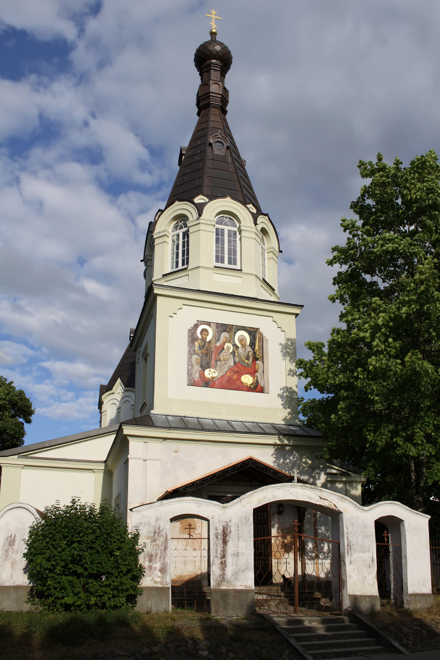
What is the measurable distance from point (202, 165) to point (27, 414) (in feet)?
52.7

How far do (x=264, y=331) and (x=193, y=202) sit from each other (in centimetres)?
476

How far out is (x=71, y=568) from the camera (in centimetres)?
989

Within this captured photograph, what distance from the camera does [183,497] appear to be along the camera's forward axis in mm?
10578

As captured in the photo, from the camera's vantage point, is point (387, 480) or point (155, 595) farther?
point (387, 480)

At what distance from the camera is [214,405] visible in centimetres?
1520

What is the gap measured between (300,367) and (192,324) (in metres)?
3.19

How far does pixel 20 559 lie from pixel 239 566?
4.03m

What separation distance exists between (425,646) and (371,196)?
402 inches

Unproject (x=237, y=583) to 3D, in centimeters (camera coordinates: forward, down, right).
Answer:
(1034, 453, 31)

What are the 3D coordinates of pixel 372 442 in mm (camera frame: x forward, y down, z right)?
(12820, 2491, 3368)

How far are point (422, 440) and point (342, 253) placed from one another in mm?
5259

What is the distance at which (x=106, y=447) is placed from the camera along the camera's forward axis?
1922 centimetres

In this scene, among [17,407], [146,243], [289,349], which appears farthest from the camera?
[17,407]

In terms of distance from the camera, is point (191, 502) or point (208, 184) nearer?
point (191, 502)

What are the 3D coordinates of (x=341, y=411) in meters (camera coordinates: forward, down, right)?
(13.08, 1.83, 2.74)

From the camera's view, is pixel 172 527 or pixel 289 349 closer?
pixel 172 527

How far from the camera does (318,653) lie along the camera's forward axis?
9125mm

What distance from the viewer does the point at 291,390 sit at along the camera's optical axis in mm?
16156

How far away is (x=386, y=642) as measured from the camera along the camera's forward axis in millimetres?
9680

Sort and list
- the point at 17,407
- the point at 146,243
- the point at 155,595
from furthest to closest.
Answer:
the point at 17,407 → the point at 146,243 → the point at 155,595

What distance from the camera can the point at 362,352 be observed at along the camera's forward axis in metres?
13.5

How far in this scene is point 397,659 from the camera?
8969 millimetres
